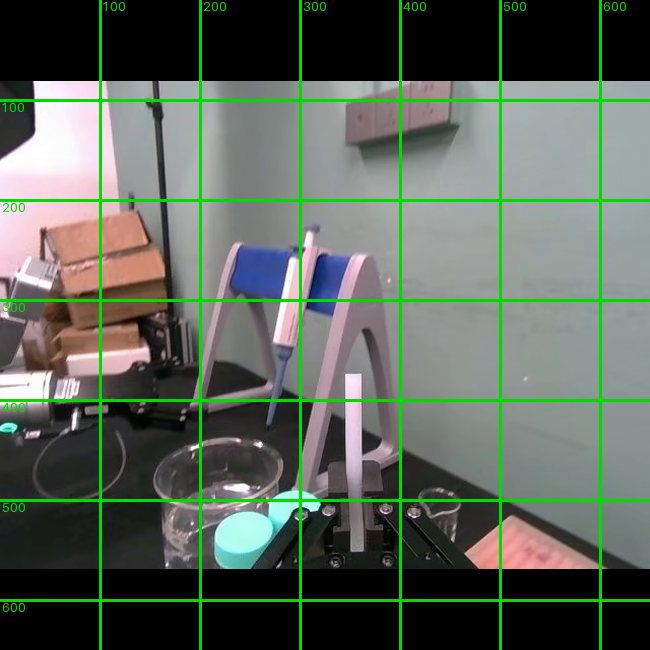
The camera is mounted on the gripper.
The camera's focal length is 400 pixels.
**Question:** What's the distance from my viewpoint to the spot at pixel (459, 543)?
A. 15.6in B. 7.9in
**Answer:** A

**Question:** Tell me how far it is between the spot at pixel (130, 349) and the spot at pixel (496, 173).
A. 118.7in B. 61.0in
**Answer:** B

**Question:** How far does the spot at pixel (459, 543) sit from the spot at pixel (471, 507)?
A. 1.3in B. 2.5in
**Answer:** B

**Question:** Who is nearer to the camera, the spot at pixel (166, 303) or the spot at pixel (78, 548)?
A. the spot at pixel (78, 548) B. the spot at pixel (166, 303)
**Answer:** A

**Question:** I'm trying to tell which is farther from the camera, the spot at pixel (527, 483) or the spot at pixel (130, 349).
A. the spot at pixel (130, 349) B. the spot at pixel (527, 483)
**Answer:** A

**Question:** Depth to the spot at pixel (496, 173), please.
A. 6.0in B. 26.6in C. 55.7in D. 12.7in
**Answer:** B

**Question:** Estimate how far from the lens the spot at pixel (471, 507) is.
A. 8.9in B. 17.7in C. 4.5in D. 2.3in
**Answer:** B

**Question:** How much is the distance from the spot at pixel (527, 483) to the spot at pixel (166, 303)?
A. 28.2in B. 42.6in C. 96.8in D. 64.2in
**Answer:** D

